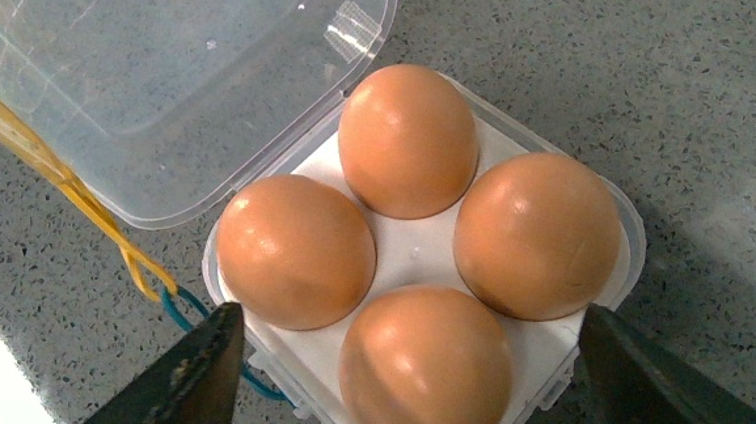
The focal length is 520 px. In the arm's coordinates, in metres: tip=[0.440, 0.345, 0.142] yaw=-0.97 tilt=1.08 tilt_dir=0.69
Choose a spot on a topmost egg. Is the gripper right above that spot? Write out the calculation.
Topmost egg: at (408, 130)
Where the gripper would land: (409, 345)
Offset right in the image ≈ 0.002 m
Offset up in the image ≈ 0.059 m
Image right, in the arm's axes = (cos(yaw), sin(yaw)) = (cos(-0.97), sin(-0.97)) = (0.565, -0.825)
Image up, in the arm's axes = (-sin(yaw), cos(yaw)) = (0.825, 0.565)
Move = offset right × image right + offset up × image up = 0.002 × (0.565, -0.825) + 0.059 × (0.825, 0.565) = (0.050, 0.032) m
New position = tip + move = (0.440, 0.345) + (0.050, 0.032) = (0.490, 0.377) m
Length of the move = √(0.050² + 0.032²) = 0.059 m
Lined up (within 0.02 m)? 0.059 ≥ 0.02, so no
